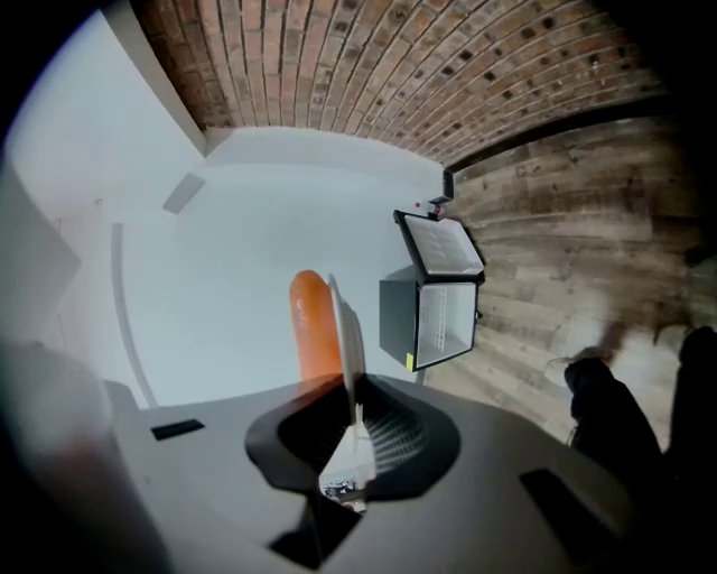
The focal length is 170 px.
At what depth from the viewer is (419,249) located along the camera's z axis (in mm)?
703

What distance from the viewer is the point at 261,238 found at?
76.8 centimetres

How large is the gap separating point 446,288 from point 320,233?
706 millimetres

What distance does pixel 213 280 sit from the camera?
70.7 centimetres

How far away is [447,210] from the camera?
3.311ft

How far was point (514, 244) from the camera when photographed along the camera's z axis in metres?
0.63

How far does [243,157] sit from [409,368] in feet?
4.02

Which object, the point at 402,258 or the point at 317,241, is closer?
the point at 317,241

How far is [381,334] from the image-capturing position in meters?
0.99

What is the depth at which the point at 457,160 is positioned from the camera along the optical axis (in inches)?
30.85

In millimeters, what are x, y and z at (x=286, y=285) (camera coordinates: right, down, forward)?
(-378, -9, 839)

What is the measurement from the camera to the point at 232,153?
0.53 m

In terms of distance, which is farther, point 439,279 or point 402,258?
point 402,258

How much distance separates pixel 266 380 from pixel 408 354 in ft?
2.69

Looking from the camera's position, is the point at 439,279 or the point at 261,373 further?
the point at 261,373

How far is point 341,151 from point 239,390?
56.39 inches

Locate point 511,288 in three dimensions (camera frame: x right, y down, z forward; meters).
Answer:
(0.748, 0.008, 0.666)

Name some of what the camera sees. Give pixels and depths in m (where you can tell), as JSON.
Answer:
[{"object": "plate", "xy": [350, 338]}, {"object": "open fridge", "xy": [431, 315], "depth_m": 0.885}, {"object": "food", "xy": [315, 326], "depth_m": 0.109}]
